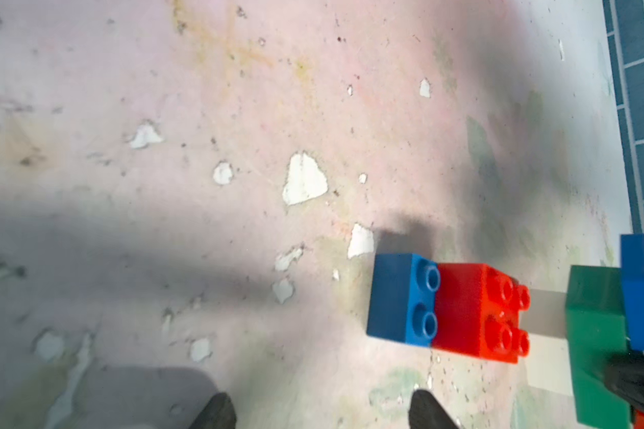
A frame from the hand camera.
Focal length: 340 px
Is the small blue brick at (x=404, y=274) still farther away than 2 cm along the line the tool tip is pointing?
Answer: Yes
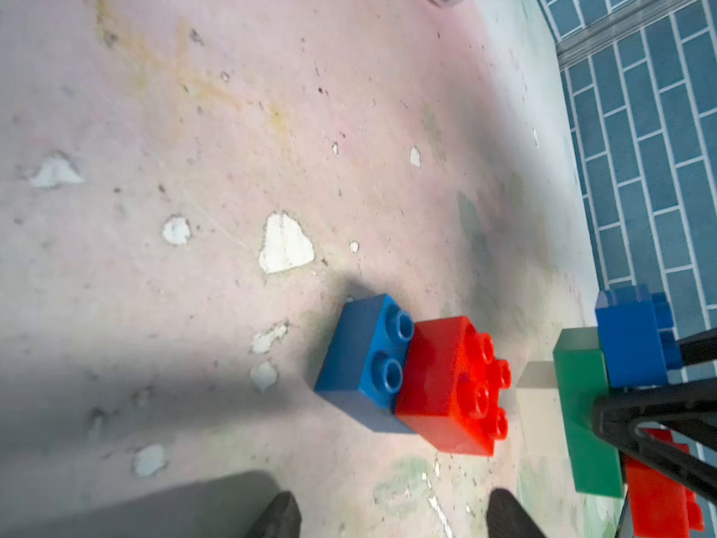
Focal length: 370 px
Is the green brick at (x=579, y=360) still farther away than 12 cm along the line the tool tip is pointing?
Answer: No
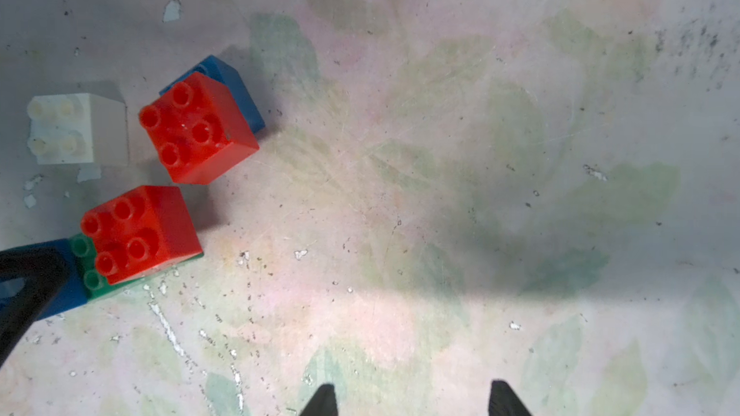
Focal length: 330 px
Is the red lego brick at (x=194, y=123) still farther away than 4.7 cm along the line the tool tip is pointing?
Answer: Yes
